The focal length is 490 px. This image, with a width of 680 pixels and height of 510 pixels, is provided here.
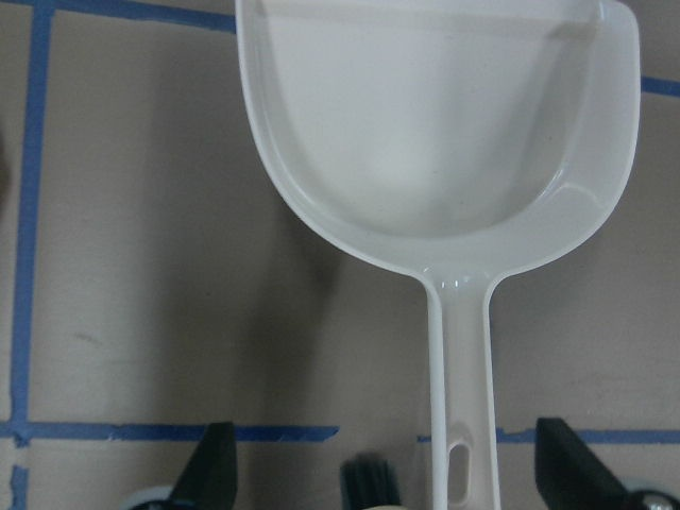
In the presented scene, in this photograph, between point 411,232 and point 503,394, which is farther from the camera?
point 503,394

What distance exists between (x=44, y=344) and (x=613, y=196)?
1.079ft

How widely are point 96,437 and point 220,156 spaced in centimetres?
18.1

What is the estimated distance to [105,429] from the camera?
291mm

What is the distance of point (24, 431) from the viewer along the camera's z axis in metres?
0.283

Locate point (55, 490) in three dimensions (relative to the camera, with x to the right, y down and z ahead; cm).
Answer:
(-16.9, 13.7, 28.8)

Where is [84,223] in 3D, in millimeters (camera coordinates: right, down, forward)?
(-147, -19, 280)

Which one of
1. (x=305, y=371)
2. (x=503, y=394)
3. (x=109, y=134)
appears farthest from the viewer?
(x=503, y=394)

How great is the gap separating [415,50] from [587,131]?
0.382 ft

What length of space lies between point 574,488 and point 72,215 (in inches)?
10.79

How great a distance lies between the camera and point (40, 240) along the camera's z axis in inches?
10.89

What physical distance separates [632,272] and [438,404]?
189 mm

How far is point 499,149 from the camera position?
0.312m

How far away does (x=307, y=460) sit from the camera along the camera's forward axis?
311 mm

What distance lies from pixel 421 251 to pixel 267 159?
0.321 ft

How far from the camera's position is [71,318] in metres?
0.283

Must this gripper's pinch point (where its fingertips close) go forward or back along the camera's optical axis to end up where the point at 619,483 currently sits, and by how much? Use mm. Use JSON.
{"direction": "back", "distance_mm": 49}

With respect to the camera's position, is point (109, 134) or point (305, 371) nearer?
point (109, 134)

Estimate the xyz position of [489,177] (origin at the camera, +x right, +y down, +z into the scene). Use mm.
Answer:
(93, -50, 312)

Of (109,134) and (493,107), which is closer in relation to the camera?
(109,134)

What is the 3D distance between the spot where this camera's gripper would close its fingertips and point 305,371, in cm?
15.1

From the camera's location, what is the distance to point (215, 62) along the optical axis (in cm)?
28.3

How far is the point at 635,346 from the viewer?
34.2 cm

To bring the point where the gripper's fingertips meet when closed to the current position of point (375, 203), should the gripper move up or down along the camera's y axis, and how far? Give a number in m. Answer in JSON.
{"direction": "up", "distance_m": 0.090}

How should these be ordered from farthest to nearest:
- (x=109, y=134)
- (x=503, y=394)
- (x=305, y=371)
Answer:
1. (x=503, y=394)
2. (x=305, y=371)
3. (x=109, y=134)

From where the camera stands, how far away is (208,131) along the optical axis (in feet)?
0.938

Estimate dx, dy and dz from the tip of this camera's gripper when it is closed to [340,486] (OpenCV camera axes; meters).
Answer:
(-0.014, 0.089, 0.155)
